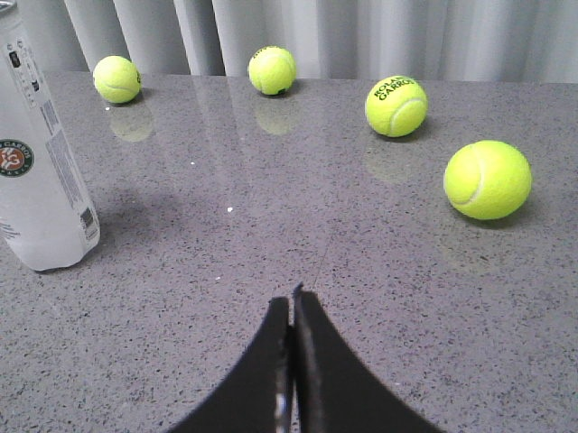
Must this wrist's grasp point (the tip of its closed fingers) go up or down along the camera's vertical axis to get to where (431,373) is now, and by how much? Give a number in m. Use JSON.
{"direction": "down", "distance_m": 0.069}

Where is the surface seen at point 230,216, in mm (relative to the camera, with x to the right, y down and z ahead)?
(-59, 8, 418)

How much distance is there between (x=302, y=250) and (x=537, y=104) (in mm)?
368

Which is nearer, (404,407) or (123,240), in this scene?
(404,407)

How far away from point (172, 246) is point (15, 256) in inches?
5.54

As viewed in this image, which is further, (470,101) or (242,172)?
(470,101)

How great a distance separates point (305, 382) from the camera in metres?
0.084

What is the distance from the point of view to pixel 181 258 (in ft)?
1.231

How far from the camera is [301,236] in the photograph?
383mm

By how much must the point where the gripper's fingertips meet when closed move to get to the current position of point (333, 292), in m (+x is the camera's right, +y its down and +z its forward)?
(0.030, 0.032, 0.211)

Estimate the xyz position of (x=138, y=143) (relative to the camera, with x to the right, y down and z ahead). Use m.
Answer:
(-0.196, -0.080, 0.564)

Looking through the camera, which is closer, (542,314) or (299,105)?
(542,314)

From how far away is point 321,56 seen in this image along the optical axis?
2.165 feet

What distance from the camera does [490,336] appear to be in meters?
0.286

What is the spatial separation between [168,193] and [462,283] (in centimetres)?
29.7

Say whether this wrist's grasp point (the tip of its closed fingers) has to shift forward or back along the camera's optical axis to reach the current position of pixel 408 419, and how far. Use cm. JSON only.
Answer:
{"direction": "back", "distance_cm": 5.4}

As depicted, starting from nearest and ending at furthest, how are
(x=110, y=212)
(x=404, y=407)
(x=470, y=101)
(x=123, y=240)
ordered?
(x=404, y=407)
(x=123, y=240)
(x=110, y=212)
(x=470, y=101)

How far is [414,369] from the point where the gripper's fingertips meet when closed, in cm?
18.5

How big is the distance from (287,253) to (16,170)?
20.6 centimetres

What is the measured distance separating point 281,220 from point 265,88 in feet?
0.909

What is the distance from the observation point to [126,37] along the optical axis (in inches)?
28.79

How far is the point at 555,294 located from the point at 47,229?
37.6 centimetres

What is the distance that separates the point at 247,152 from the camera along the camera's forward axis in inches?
20.35

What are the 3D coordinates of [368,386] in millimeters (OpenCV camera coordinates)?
(12, 29, 73)

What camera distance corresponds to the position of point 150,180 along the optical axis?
48.6cm

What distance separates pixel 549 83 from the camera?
57.9 centimetres

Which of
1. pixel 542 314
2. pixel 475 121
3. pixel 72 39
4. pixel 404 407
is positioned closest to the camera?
pixel 404 407
